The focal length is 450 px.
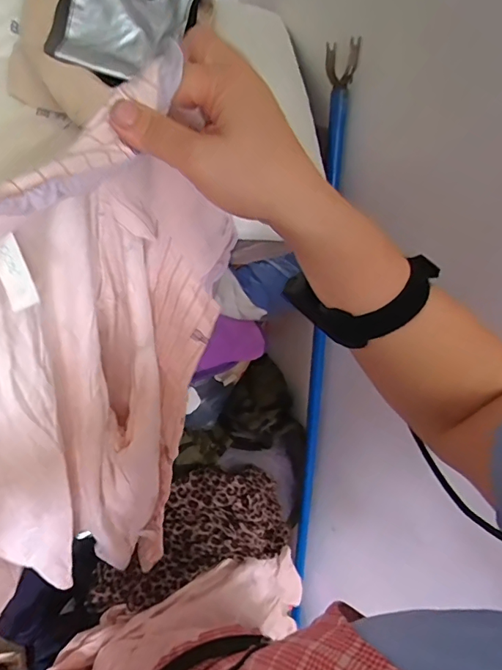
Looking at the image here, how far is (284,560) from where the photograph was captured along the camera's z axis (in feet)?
2.79

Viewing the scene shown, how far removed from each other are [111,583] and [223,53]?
0.76 m

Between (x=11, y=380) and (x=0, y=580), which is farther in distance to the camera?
(x=0, y=580)

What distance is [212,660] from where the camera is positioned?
1.239 ft

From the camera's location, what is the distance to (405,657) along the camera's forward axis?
225 mm

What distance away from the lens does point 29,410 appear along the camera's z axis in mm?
346

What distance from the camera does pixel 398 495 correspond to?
0.72 meters

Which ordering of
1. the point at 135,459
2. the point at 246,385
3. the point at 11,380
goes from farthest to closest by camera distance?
the point at 246,385 > the point at 135,459 > the point at 11,380

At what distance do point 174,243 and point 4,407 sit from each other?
0.614 feet

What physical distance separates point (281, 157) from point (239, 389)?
2.204 ft

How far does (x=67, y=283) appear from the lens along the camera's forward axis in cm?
33.0

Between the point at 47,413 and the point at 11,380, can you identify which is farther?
the point at 47,413

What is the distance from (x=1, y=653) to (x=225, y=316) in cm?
75.2

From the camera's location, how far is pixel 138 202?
0.33m

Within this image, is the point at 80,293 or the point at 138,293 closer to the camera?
the point at 80,293

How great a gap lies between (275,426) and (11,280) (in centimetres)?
70.4

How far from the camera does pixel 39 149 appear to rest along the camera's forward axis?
566 mm

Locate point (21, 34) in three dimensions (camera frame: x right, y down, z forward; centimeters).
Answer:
(-28.2, -36.8, 54.9)

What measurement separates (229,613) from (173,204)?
642 mm

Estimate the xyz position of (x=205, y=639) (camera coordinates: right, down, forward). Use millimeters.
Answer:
(-42, 276, 397)

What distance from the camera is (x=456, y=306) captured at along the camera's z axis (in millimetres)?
338

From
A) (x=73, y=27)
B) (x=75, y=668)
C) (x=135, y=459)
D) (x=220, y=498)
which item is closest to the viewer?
(x=135, y=459)

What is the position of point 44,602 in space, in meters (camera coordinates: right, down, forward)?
(-0.364, 0.471, 0.747)
